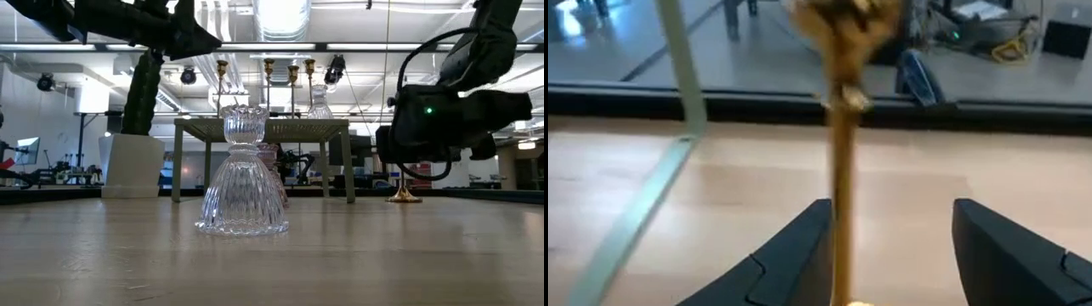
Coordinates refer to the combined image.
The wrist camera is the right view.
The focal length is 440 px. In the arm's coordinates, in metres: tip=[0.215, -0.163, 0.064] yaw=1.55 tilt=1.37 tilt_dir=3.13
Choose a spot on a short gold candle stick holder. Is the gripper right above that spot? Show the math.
Short gold candle stick holder: at (841, 139)
Where the gripper would land: (903, 222)
Error right in the picture: about -0.015 m
Error up in the picture: about 0.003 m
Picture right, in the arm's axes = (cos(yaw), sin(yaw)) = (cos(1.55), sin(1.55)) = (0.021, 1.000)
Picture up, in the arm's axes = (-sin(yaw), cos(yaw)) = (-1.000, 0.021)
Move = error right * picture right + error up * picture up = -0.015 * (0.021, 1.000) + 0.003 * (-1.000, 0.021) = (-0.003, -0.015) m
Goal = tip + move = (0.215, -0.163) + (-0.003, -0.015) = (0.212, -0.178) m
Length of the move = sqrt((-0.003)^2 + (-0.015)^2) = 0.015 m
Lined up (within 0.02 m)? 0.015 < 0.02, so yes
